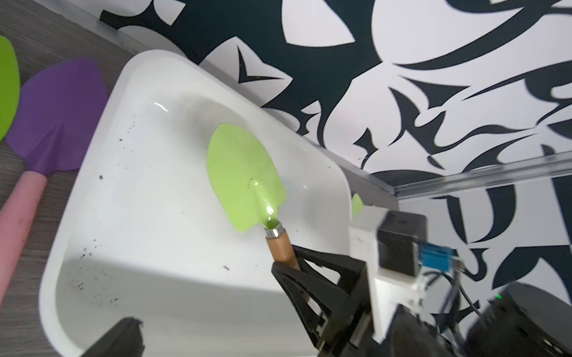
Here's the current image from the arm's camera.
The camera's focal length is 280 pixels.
The shovel near (x=244, y=183) from the point at (x=560, y=230), distance, in centimetres? roughly 70.5 cm
Next, the distance between the point at (x=513, y=339) and the box near (x=78, y=195). Use centimetres. roughly 28.7 cm
I'd like to know the distance between the point at (x=544, y=356) and the point at (x=109, y=176). Use centimetres. roughly 33.2 cm
What's the camera depth reading for the box near (x=78, y=195), in centimetres? roughly 17.8 cm
Could you check which is nearer to the camera, the point at (x=364, y=109) or the shovel near (x=244, y=183)? the shovel near (x=244, y=183)
the camera and the point at (x=560, y=230) less than 26 cm apart? Reply YES or NO. NO
how far apart the point at (x=302, y=159) and the point at (x=274, y=41)
Use centimetres. roughly 15.4 cm
Depth check: which is nearer the camera, the point at (x=302, y=159) or the point at (x=109, y=176)? the point at (x=109, y=176)
